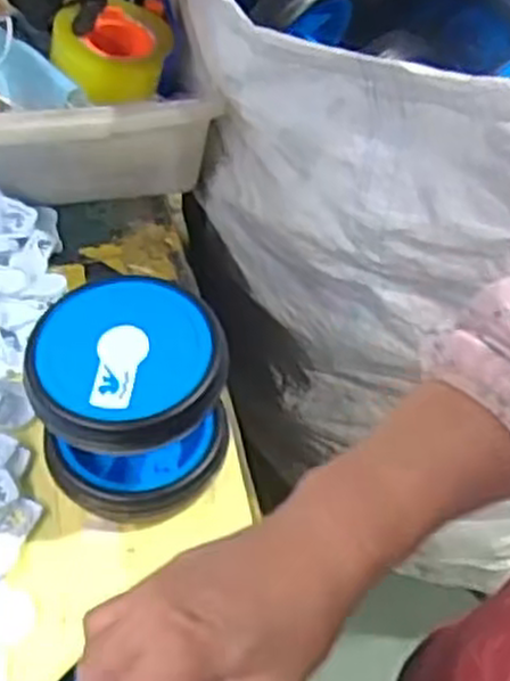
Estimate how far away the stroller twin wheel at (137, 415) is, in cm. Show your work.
Edge pixels: (125, 274), (125, 523)
Real size ≈ 17.4 cm
Apparent size = 523 - 274 = 249 px
Focal length ≈ 870 px
Distance from the camera = focal length · real size / apparent size = 870 · 17.4 / 249 = 60.8 cm
